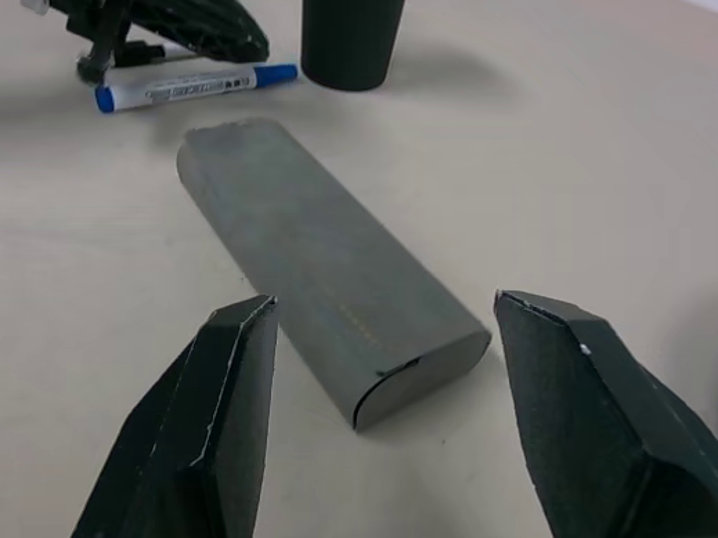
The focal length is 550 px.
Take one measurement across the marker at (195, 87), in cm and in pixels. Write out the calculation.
Physical size ≈ 12.5 cm
Edges: (97, 100), (296, 74)
Size in the image = √((296 - 97)² + (100 - 74)²) = 201 px
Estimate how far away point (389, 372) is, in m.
0.160
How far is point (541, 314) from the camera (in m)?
0.085
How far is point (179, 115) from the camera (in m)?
0.314
